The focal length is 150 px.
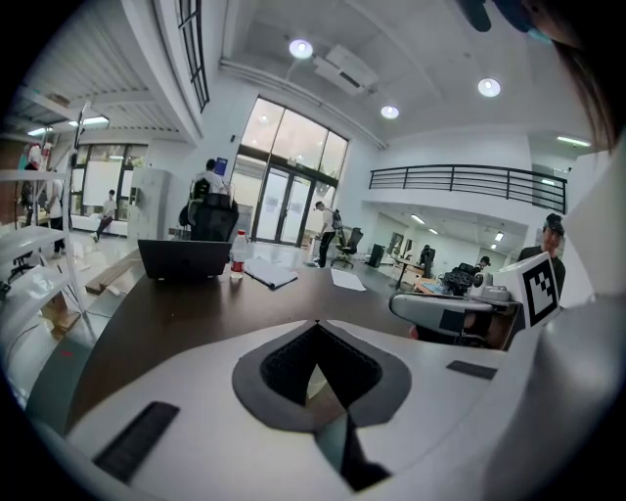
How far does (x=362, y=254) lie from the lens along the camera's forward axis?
19.329 feet

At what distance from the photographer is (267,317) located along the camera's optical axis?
453 mm

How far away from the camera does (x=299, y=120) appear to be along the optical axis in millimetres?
3819

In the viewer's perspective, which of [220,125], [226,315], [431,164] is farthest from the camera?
[431,164]

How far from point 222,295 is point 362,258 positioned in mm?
5886

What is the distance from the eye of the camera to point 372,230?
5.806 metres

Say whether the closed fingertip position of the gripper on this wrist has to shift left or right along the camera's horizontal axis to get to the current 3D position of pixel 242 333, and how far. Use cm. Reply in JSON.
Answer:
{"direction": "left", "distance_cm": 21.3}

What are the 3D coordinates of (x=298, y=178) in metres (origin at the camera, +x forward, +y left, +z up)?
(4.402, 0.512, 2.198)

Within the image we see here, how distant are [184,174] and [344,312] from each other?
4330 millimetres

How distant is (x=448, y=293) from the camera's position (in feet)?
3.675

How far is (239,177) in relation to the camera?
11.809ft

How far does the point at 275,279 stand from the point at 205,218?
49.83 inches

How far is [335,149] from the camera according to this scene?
462.3 cm

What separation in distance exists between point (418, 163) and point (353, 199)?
2.465m

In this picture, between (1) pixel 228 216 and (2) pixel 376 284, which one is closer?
(1) pixel 228 216

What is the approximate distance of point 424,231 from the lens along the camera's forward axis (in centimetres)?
502.2

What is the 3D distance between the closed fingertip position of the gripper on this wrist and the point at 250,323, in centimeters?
40.2

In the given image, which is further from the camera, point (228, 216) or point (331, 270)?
point (228, 216)

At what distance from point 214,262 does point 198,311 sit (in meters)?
0.192

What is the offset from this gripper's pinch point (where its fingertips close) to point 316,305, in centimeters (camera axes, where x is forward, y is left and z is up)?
(49.2, 0.2, -19.2)

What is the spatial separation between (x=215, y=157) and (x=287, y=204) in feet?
7.878

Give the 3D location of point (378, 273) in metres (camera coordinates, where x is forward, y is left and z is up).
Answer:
(4.478, -2.014, -0.818)

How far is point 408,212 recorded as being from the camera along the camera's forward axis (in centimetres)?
478.4

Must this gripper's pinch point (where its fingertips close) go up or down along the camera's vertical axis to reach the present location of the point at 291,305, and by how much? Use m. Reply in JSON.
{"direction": "down", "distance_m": 0.175}

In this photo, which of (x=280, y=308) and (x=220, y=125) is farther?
(x=220, y=125)

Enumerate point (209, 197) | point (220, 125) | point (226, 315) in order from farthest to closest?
1. point (220, 125)
2. point (209, 197)
3. point (226, 315)

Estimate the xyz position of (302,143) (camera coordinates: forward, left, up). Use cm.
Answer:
(408.9, 38.8, 330.8)
